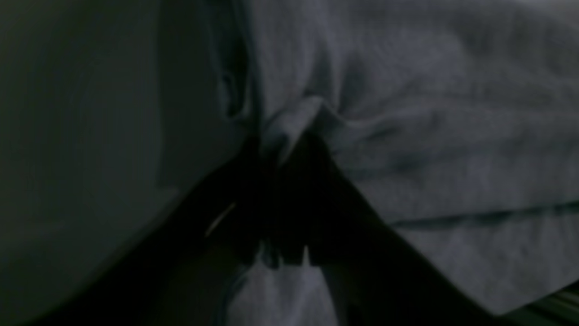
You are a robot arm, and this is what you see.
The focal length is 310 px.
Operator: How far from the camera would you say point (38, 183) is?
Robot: Around 0.090 m
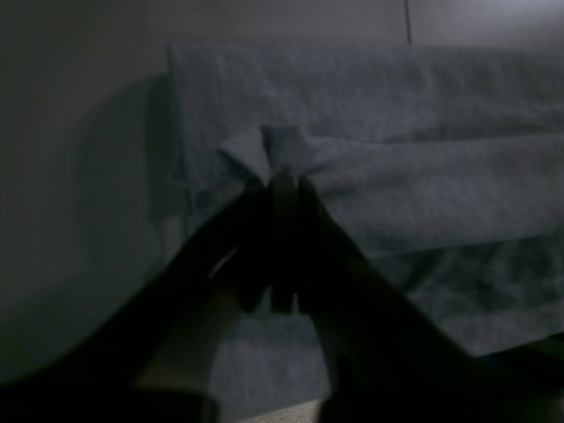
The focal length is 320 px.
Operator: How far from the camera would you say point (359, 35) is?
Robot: Around 0.179 m
